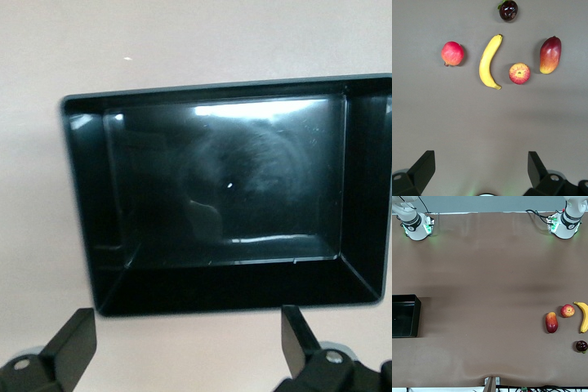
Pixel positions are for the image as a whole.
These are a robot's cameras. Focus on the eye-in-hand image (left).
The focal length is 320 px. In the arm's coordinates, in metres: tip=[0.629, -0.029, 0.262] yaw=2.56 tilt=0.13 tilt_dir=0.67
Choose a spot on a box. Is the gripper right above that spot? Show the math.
Box: at (232, 197)
Where the gripper would land: (207, 195)
Error right in the image ≈ 0.033 m
Error up in the image ≈ -0.003 m
Image right, in the arm's axes = (cos(yaw), sin(yaw)) = (cos(2.56), sin(2.56)) = (-0.836, 0.549)
Image up, in the arm's axes = (-sin(yaw), cos(yaw)) = (-0.549, -0.836)
Move = error right × image right + error up × image up = 0.033 × (-0.836, 0.549) + (-0.003) × (-0.549, -0.836) = (-0.026, 0.021) m
Target = tip + move = (0.629, -0.029) + (-0.026, 0.021) = (0.603, -0.008) m
Length of the move = √((-0.026)² + 0.021²) = 0.033 m
Lined up (within 0.02 m)? 0.033 ≥ 0.02, so no
